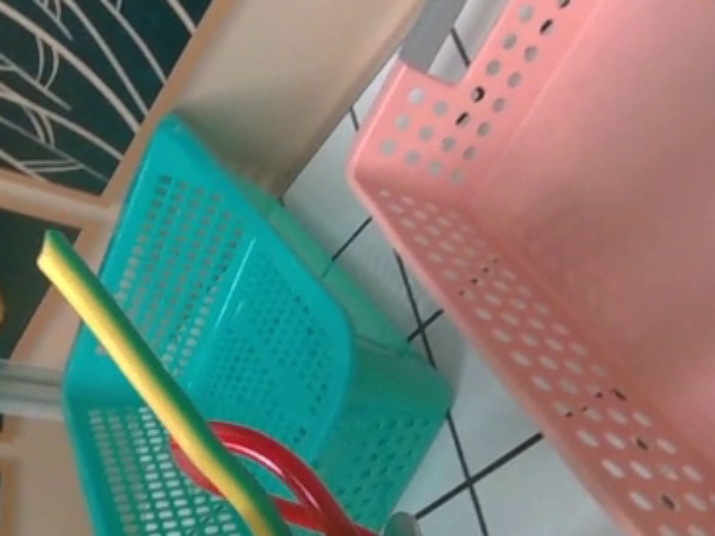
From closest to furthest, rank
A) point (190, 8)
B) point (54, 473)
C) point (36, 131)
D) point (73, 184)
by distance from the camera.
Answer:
point (190, 8)
point (36, 131)
point (73, 184)
point (54, 473)

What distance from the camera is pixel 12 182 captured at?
62.2 centimetres

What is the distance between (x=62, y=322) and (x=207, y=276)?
0.662ft

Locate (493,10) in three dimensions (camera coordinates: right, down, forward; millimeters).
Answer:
(68, -127, 400)

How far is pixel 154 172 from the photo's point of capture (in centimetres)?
60.4

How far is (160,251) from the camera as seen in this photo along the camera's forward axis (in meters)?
0.635

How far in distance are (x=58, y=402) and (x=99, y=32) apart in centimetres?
43.7

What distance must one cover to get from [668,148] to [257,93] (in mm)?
343

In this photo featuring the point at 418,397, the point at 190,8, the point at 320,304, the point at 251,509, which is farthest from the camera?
the point at 190,8

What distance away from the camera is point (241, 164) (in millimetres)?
655

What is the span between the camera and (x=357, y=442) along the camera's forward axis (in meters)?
0.372

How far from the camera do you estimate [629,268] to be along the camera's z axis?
1.153 ft

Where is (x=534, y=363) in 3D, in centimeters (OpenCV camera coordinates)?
(7.0, 3.8, 30.3)

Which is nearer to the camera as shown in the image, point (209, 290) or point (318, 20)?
point (318, 20)

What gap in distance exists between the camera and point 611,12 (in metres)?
0.396

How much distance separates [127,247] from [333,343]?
0.332 m

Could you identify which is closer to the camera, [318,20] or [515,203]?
[515,203]

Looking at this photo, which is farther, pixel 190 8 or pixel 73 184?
pixel 73 184

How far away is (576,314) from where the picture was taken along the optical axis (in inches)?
14.38

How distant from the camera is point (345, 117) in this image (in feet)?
1.932

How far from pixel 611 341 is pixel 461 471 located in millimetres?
112

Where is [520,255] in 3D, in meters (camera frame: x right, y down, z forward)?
(0.084, -0.006, 0.403)

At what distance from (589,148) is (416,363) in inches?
5.47
